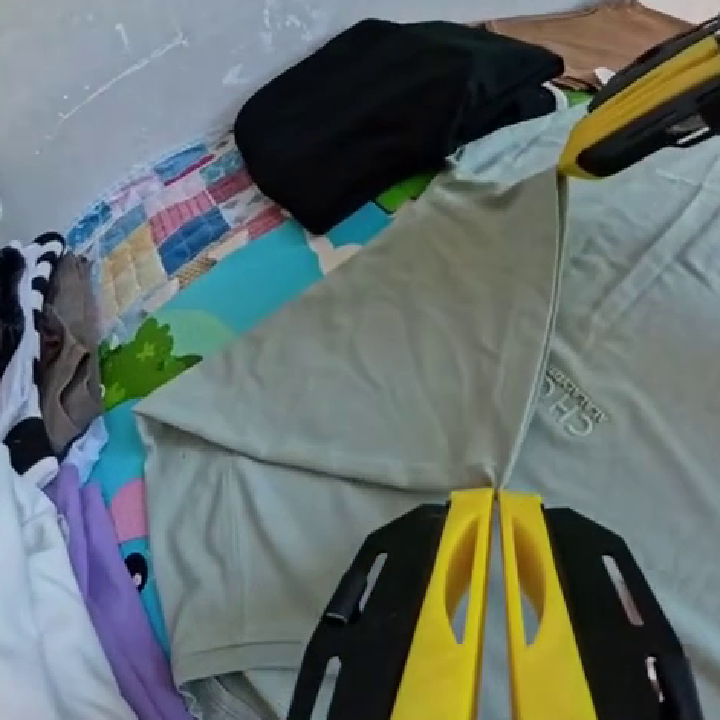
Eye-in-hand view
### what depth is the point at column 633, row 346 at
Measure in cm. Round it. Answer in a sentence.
The depth is 36 centimetres.

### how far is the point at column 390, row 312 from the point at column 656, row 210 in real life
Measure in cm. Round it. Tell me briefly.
roughly 36 centimetres

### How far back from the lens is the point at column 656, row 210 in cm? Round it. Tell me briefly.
Around 45 centimetres.

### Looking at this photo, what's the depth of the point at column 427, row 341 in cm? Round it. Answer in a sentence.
I'd estimate 43 centimetres.

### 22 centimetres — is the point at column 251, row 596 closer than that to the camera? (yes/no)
no

